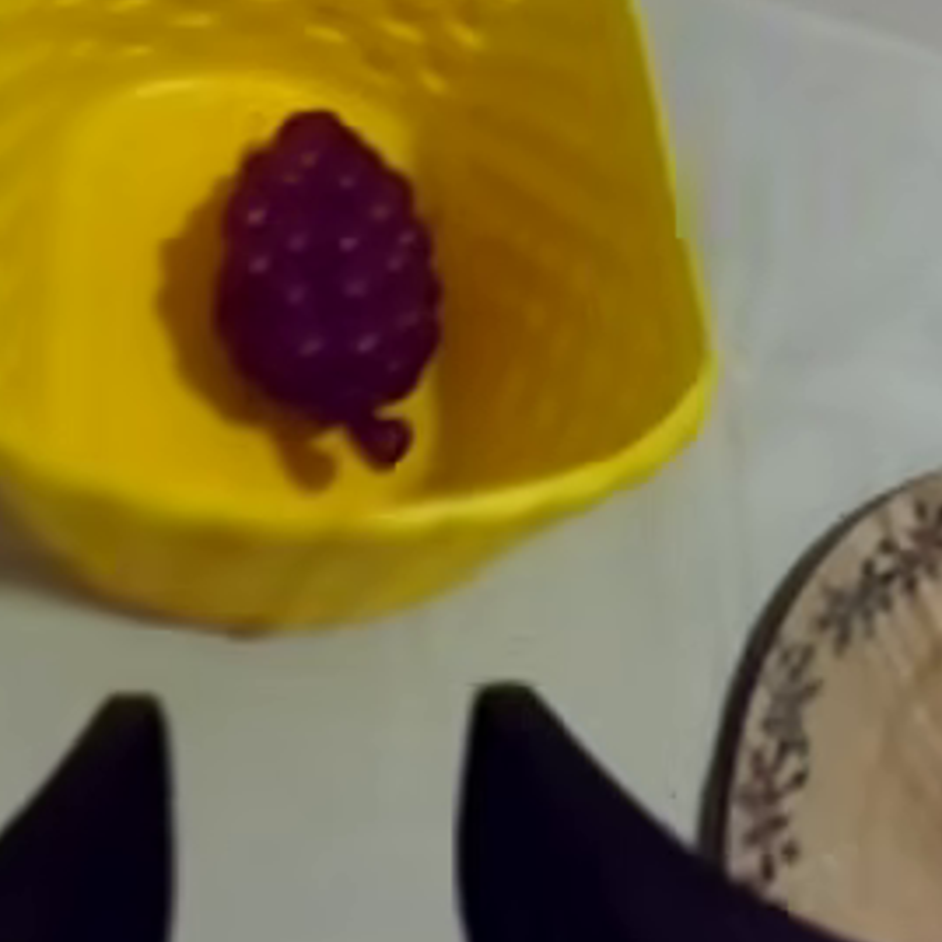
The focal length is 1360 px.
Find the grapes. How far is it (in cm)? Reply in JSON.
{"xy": [327, 267], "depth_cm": 40.0}
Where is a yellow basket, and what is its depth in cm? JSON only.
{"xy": [155, 544], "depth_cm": 30.6}
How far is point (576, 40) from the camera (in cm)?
40.0
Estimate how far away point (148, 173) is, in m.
0.46
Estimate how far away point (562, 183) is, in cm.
40.3
